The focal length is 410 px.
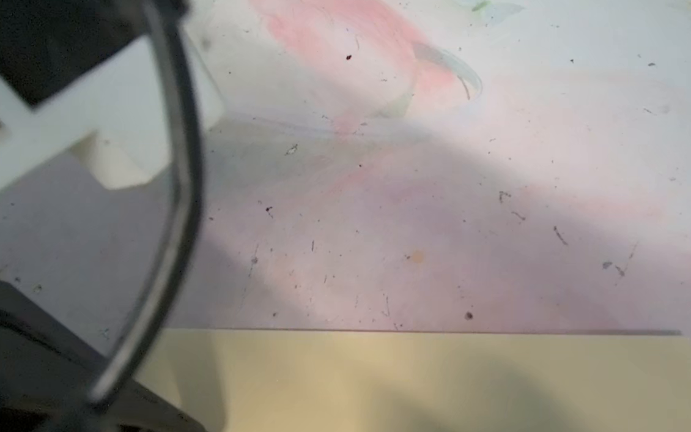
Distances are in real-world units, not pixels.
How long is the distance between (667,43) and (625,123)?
0.259ft

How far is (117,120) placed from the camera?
7.5 cm

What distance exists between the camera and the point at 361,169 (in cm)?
21.3

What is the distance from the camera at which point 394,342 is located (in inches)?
6.45

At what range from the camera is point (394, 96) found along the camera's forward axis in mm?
242

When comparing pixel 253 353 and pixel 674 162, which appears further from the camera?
pixel 674 162

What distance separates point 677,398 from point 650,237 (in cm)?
6.9

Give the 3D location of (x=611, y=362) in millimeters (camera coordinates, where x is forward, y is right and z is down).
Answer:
(160, 105, 55)

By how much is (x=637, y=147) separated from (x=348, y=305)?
0.567 feet

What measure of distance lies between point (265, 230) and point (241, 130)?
64 millimetres

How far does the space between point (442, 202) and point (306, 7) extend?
0.166 m

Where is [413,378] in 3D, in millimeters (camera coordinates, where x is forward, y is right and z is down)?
(156, 27, 60)

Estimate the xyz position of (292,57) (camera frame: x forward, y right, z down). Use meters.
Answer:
(0.260, -0.032, -0.089)

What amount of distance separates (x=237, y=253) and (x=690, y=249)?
0.205m

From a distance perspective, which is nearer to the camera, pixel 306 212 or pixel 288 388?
pixel 288 388

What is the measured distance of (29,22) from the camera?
0.066 metres

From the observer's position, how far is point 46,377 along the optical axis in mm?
86

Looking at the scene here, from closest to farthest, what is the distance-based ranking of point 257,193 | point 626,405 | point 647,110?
1. point 626,405
2. point 257,193
3. point 647,110

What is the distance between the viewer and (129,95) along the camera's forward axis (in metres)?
0.076

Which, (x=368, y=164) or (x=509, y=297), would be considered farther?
(x=368, y=164)

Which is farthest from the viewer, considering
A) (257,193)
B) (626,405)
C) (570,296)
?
(257,193)

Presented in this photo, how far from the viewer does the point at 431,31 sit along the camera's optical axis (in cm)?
27.3

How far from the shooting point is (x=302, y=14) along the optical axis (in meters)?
0.283
